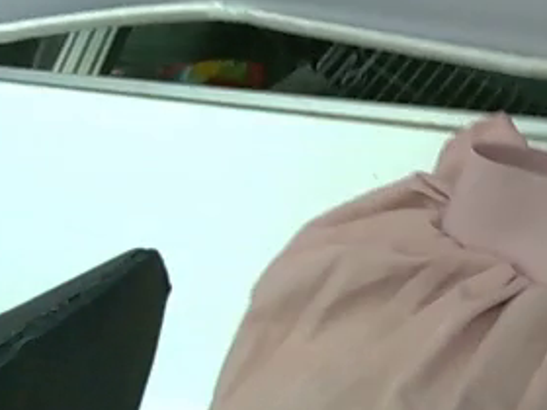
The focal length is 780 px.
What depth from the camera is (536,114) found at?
43.5 centimetres

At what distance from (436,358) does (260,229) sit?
18.6cm

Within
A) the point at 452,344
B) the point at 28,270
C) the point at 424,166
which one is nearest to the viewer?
the point at 452,344

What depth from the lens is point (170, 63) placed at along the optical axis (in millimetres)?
555

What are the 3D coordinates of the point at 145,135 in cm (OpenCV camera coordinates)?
(-8.0, -4.5, 52.0)

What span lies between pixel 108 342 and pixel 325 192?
1.066ft

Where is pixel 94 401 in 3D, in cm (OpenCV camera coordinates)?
(-2.6, 2.9, 12.4)

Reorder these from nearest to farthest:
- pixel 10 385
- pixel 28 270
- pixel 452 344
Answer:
pixel 10 385, pixel 452 344, pixel 28 270

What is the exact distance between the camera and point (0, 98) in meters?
0.589

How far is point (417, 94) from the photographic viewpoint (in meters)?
0.474

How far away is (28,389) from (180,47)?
473 mm

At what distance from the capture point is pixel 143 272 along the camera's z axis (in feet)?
0.473

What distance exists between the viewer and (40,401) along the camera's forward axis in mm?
108

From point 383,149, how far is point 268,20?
0.134 meters

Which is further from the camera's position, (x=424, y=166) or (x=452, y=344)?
(x=424, y=166)

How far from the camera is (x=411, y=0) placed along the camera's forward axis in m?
0.452

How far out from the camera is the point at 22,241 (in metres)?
0.526

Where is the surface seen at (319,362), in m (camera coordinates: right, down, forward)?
(0.019, 0.064, 0.319)

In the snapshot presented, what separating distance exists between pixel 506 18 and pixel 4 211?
346mm

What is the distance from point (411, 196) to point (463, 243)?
3.4 cm

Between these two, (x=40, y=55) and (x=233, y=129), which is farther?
(x=40, y=55)

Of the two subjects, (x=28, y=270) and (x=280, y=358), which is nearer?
(x=280, y=358)

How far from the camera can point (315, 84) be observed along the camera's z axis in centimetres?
50.4
